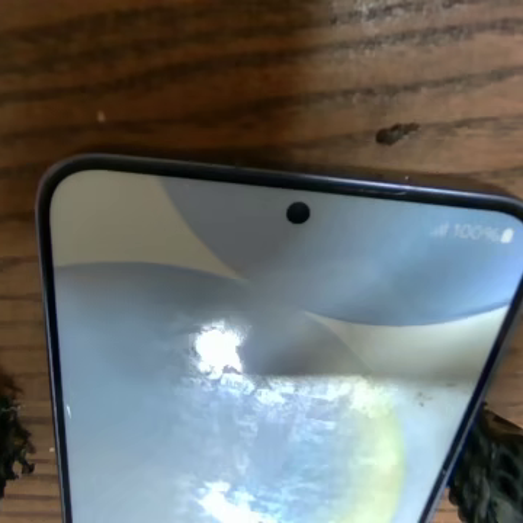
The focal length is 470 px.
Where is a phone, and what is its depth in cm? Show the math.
Location: (282, 305)
Endpoints: (48, 339), (506, 339)
Size in the image = 506 − 48 = 458 px
True size ≈ 7.9 cm
Distance = focal length × true size ÷ size in the image = 470 × 7.9 ÷ 458 = 8.1 cm
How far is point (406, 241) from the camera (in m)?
0.073
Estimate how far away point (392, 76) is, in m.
0.067
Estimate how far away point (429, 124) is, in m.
0.070
